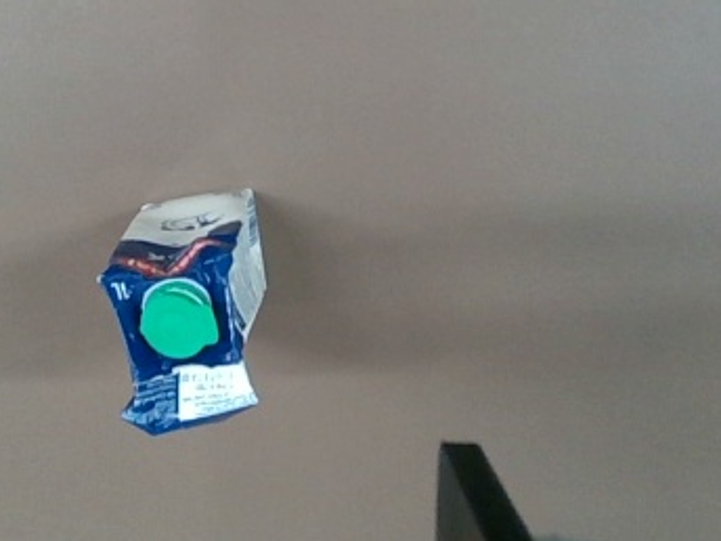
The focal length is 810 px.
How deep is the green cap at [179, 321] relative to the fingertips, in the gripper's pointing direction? 184 millimetres.
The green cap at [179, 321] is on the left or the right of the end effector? Left.
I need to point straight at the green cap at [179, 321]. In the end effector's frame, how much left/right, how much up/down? Left 23 millimetres, down 28 millimetres.
